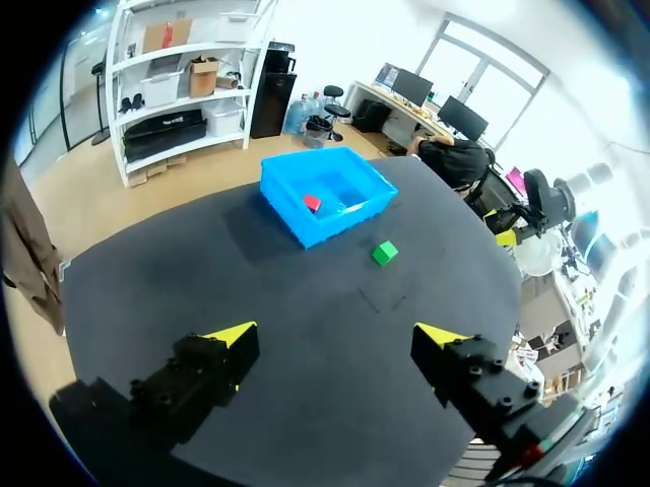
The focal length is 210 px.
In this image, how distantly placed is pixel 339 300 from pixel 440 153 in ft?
5.227

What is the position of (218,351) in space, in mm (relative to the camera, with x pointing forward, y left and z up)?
(65, 43, -39)

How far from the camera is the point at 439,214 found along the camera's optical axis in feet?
1.896

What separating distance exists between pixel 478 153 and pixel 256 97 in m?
1.898

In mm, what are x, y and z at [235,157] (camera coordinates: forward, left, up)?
(1505, 816, 742)

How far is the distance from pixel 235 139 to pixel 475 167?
195.5 cm

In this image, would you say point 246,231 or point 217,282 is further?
point 246,231

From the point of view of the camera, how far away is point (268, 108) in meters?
1.561

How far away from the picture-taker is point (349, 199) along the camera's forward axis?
45.4 cm

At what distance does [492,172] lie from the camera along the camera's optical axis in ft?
4.141

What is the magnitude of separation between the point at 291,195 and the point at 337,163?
0.734ft

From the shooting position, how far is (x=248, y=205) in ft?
1.176

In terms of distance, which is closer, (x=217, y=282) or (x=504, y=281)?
(x=217, y=282)

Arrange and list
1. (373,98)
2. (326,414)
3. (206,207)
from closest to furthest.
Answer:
(326,414)
(206,207)
(373,98)

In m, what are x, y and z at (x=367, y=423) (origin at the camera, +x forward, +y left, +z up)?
(0.209, -0.043, -0.231)

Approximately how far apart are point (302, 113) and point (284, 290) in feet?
6.831

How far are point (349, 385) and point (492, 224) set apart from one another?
0.409 m

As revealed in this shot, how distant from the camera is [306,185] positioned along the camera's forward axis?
429mm

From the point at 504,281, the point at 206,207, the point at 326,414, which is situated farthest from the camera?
the point at 504,281

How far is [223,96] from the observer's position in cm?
107.6

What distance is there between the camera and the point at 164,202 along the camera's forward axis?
3.458 ft

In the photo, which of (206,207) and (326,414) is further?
(206,207)

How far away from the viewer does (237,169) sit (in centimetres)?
143.5
